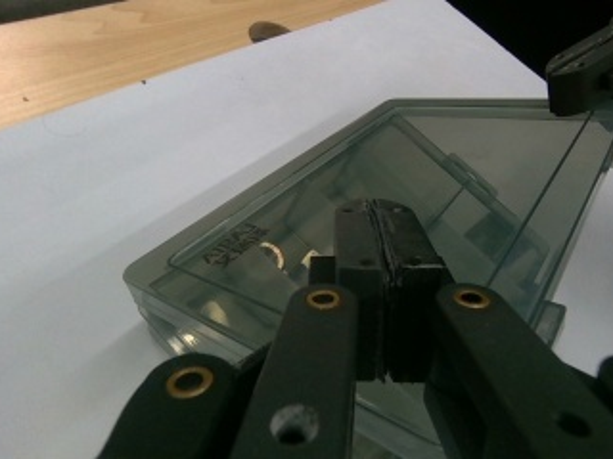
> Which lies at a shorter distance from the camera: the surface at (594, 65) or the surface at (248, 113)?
the surface at (594, 65)
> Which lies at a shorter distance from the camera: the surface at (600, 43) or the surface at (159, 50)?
the surface at (600, 43)
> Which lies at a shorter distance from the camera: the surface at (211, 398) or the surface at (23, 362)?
the surface at (211, 398)
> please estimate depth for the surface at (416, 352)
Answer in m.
0.082 m
